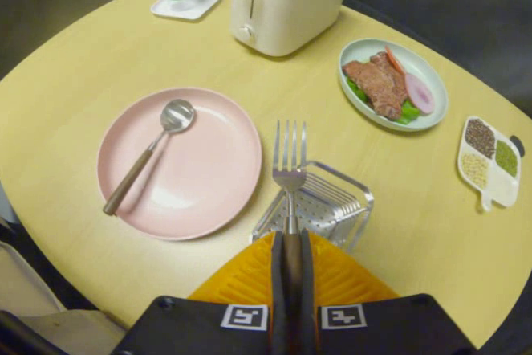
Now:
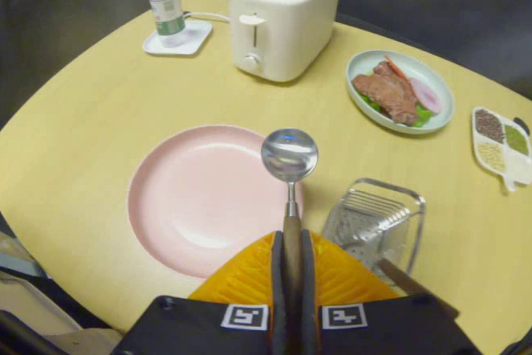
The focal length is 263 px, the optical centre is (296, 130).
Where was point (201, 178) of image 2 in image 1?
[171, 139]
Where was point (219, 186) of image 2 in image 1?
[186, 149]
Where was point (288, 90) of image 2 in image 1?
[278, 65]
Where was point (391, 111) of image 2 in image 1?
[376, 101]
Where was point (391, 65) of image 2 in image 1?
[390, 57]
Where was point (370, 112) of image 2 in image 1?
[354, 99]
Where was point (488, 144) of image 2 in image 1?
[474, 156]
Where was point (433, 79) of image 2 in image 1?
[432, 79]
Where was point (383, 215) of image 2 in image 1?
[338, 205]
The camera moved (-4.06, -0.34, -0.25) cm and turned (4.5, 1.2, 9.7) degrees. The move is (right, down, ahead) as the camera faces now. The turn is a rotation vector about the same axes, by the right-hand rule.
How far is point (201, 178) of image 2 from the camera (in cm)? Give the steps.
In image 1: (171, 139)
Lens distortion: too large to triangulate
Estimated depth ≈ 30.0 cm
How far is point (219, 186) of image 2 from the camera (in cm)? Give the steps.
In image 1: (186, 149)
Lens distortion: too large to triangulate
Estimated depth ≈ 29.6 cm
